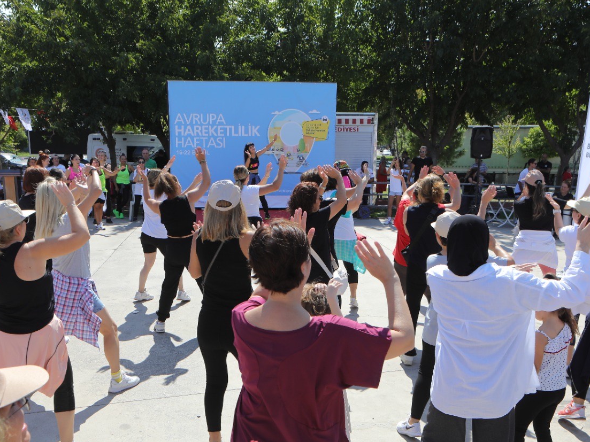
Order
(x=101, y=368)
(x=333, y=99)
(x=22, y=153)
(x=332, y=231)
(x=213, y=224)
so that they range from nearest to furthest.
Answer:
(x=213, y=224) < (x=101, y=368) < (x=332, y=231) < (x=333, y=99) < (x=22, y=153)

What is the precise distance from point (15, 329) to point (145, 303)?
3.53 metres

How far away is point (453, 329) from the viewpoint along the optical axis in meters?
2.50

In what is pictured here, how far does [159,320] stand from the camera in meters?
5.64

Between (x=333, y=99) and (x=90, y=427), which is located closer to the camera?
(x=90, y=427)

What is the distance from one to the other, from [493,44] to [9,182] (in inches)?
598

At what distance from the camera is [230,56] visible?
18362 millimetres

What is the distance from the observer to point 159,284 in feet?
24.3

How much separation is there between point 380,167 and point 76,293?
12.7 m

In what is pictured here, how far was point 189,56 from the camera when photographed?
17644 mm

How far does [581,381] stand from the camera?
12.6 ft

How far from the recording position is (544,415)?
3.08 m

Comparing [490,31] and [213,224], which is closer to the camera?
[213,224]

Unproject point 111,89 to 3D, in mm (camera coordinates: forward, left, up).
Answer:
(17472, 6094, 4351)

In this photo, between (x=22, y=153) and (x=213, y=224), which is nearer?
(x=213, y=224)

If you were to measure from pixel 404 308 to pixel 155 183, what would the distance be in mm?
4152

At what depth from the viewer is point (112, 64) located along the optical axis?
55.8 ft

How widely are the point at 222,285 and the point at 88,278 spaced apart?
69.2 inches

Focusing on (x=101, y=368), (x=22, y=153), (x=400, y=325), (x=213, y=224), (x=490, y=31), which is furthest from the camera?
(x=22, y=153)

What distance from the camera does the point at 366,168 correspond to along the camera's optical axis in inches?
518

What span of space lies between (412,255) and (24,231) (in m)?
3.05

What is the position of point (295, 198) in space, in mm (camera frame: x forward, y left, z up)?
(4472, 0, 189)

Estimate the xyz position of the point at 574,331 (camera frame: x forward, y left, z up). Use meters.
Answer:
(3.28, -1.78, -0.71)
